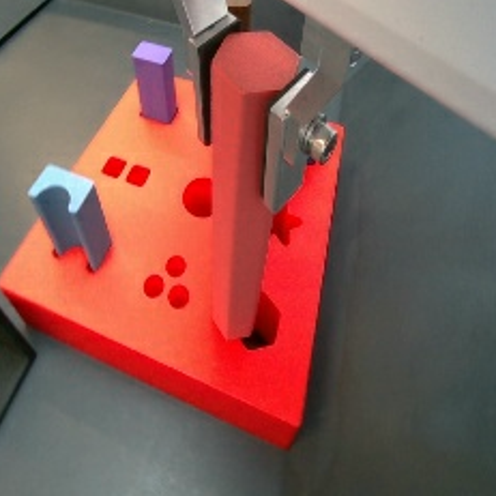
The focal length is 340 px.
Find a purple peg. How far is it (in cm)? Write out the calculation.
Pixel: (157, 82)
Endpoints: (138, 84), (172, 81)
Size in the image = sqrt((172 - 138)^2 + (84 - 81)^2) = 34 px
Actual size: about 3.3 cm
Depth = focal length * actual size / size in the image = 340 * 3.3 / 34 = 33.0 cm
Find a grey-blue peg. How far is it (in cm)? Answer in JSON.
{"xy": [61, 215], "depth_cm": 24.2}
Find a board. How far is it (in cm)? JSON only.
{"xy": [117, 293], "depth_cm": 24.4}
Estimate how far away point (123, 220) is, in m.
0.277
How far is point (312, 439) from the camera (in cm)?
22.6
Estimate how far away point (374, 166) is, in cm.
32.2
